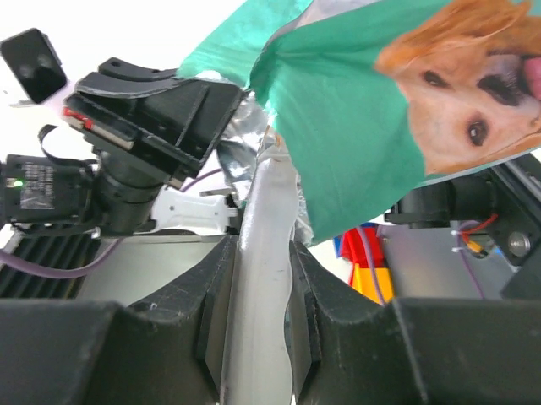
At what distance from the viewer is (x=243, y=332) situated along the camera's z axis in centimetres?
10.4

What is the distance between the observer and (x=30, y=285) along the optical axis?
8.099 feet

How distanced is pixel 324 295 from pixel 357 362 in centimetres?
3.5

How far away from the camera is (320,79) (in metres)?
0.16

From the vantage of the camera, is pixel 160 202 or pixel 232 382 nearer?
pixel 232 382

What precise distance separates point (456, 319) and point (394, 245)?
0.84 metres

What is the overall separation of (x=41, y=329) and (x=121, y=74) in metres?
0.26

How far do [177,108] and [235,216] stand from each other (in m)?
0.35

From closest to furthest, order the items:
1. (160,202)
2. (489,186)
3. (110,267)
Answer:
(160,202), (489,186), (110,267)

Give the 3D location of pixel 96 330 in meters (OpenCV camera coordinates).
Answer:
(-0.016, 0.012, 0.032)

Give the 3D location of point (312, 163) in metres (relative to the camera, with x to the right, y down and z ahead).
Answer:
(0.020, -0.018, 0.154)

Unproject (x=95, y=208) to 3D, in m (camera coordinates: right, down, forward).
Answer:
(-0.160, 0.007, 0.306)

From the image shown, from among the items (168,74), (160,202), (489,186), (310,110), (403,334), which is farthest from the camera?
(489,186)

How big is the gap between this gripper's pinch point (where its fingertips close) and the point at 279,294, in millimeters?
38

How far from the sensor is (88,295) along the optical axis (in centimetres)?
299.4

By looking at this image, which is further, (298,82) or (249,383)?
(298,82)

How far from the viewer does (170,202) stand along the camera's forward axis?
0.44 metres

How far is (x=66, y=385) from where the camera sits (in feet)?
0.09

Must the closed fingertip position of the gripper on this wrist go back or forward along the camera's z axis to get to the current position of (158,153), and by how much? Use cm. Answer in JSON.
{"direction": "forward", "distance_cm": 10.4}

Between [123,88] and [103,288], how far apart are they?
129.32 inches

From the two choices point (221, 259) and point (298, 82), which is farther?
point (298, 82)

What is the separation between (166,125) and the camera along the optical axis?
242 millimetres

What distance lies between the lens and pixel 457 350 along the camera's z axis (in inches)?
1.20

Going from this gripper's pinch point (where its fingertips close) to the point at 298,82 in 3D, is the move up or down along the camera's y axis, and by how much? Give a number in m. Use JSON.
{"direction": "up", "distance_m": 0.075}

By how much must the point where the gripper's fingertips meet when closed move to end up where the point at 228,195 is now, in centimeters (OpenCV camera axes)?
(-6.5, -2.9, 42.0)

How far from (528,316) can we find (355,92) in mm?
148

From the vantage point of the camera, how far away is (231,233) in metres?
0.58
